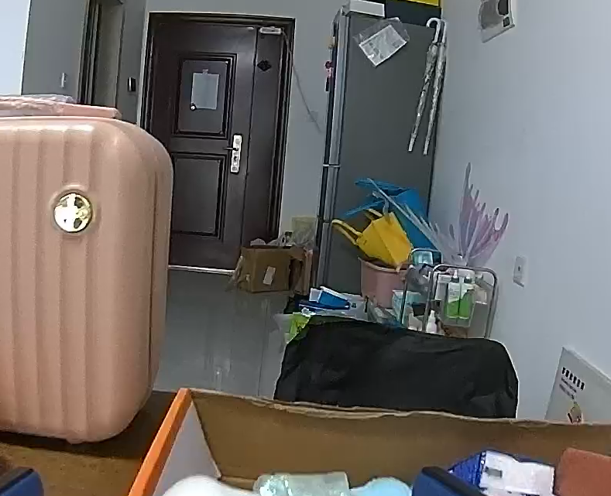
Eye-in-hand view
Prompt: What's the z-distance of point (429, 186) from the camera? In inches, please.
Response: It's roughly 115.8 in from the lens.

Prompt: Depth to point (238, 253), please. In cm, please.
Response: 467.7 cm or so.

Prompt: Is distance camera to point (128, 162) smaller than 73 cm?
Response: Yes

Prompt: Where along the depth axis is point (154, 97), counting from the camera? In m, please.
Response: It's roughly 4.439 m from the lens.

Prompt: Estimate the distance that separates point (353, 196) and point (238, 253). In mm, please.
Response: Roughly 1956 mm.

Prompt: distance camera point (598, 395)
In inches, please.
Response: It's about 47.0 in away.

